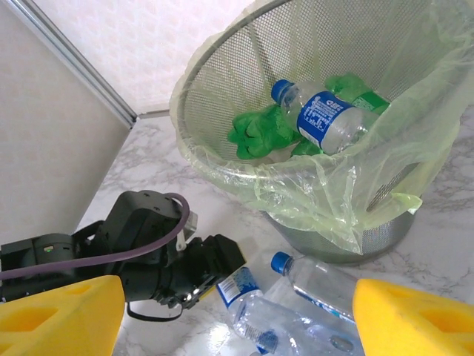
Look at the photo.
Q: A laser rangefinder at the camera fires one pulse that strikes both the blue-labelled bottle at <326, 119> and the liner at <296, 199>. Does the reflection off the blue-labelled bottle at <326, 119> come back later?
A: Yes
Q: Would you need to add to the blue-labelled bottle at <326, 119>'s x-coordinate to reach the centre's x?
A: No
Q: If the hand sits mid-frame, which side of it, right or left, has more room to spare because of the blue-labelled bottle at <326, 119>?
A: Left
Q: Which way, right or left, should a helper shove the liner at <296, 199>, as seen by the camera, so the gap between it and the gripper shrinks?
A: Left
